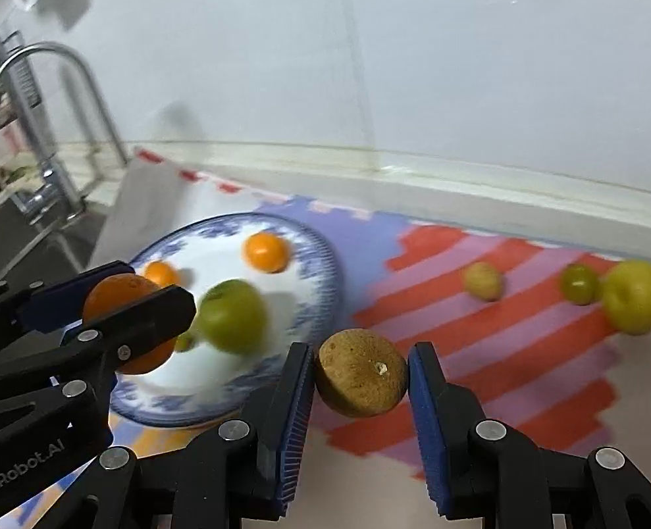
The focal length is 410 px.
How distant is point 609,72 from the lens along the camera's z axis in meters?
0.181

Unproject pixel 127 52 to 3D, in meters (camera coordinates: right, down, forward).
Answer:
(-0.237, -0.241, 0.386)

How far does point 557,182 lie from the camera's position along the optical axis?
0.252 m

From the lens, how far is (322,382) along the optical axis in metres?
0.115

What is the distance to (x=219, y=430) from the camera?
0.080 m

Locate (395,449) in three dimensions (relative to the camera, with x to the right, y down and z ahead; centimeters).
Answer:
(3.6, 10.1, 20.2)

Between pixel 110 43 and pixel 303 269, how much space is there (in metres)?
0.372

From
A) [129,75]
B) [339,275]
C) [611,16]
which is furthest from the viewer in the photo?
[129,75]

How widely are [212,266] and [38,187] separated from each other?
66.0 centimetres

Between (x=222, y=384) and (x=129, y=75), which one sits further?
(x=129, y=75)

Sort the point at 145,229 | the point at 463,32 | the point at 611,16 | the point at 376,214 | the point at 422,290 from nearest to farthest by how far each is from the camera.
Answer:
the point at 611,16
the point at 463,32
the point at 422,290
the point at 376,214
the point at 145,229

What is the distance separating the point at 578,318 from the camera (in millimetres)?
228

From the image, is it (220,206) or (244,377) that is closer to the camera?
(244,377)

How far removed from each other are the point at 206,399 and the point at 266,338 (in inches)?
2.31

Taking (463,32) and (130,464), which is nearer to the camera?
(130,464)

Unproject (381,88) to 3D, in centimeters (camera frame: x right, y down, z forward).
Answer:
(4.0, -13.0, 27.9)

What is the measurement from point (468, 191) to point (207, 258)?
0.751 ft

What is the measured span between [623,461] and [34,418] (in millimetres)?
130

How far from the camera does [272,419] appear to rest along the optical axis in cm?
8.5

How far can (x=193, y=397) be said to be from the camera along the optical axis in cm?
24.4

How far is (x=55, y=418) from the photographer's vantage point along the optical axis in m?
0.077

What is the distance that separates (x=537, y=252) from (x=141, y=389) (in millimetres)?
301

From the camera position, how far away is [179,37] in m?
0.336
